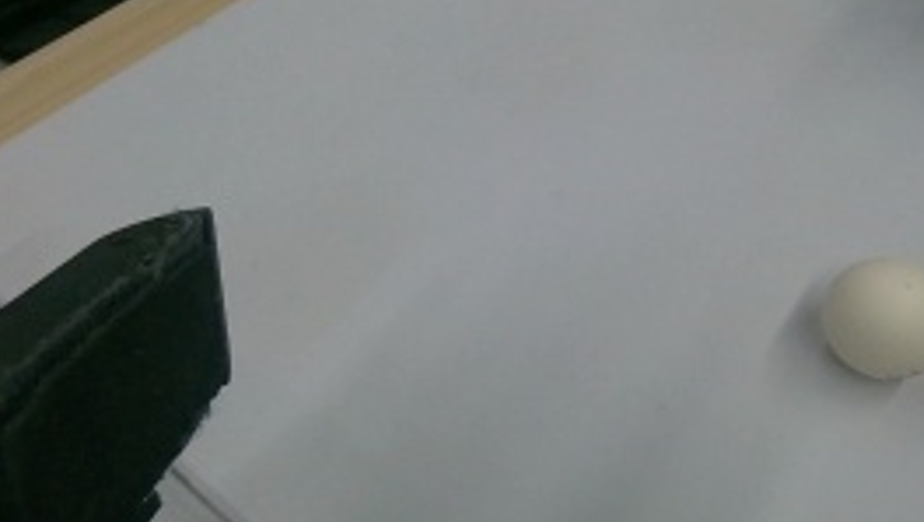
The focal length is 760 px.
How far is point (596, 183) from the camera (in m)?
0.324
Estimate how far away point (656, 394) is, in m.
0.257
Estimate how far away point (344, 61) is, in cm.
39.2
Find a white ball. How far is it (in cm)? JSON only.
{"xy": [887, 310], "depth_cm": 24.0}
